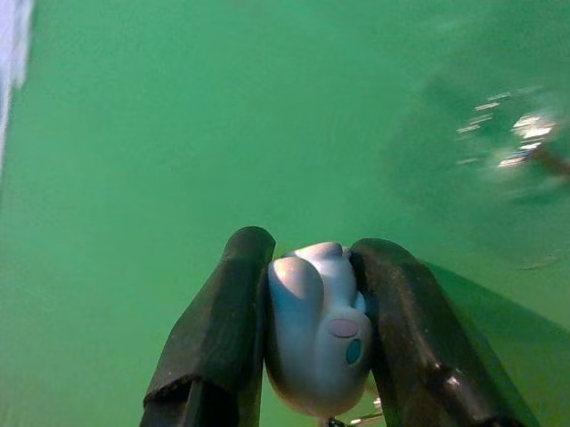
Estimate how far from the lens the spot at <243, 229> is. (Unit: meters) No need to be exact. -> roughly 0.10 meters
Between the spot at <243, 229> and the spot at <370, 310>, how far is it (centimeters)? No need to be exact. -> roughly 4 centimeters
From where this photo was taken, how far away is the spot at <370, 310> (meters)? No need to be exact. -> roughly 0.08 meters
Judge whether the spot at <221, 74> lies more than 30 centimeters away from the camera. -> no
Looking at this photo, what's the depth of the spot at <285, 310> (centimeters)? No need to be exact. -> roughly 7 centimeters
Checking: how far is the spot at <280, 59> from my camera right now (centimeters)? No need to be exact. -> roughly 12 centimeters
